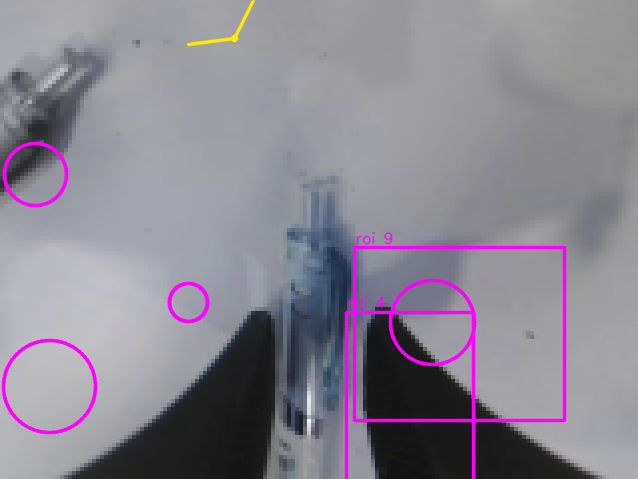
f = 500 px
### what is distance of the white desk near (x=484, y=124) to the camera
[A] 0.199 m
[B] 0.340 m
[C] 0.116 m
C

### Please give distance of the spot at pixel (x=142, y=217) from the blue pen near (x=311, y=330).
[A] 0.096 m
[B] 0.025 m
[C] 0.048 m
C

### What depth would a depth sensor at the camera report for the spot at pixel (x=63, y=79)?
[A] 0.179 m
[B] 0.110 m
B

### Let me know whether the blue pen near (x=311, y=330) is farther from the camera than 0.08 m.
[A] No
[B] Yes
B

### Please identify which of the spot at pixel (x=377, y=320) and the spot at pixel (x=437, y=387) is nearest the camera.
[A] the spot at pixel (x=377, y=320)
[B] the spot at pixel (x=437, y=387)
B

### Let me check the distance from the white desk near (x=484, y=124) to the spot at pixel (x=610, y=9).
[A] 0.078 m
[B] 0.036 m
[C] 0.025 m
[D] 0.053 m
B

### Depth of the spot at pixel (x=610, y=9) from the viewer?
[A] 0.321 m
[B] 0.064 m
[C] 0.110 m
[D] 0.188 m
C

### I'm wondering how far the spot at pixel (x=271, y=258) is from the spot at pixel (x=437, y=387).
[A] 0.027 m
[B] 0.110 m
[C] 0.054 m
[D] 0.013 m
C

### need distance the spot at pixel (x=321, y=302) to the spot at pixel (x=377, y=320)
0.016 m

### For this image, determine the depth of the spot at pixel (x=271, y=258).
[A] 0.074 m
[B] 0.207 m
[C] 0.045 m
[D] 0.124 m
D

